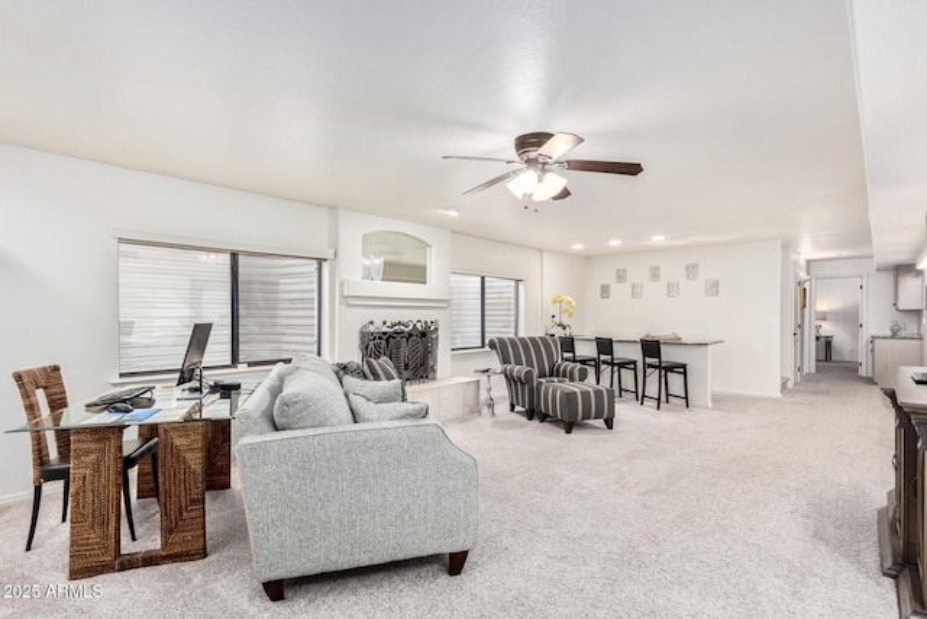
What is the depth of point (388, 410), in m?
2.232
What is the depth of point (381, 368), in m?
3.709
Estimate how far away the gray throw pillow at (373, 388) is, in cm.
268.6
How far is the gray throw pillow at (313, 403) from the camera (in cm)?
206.6
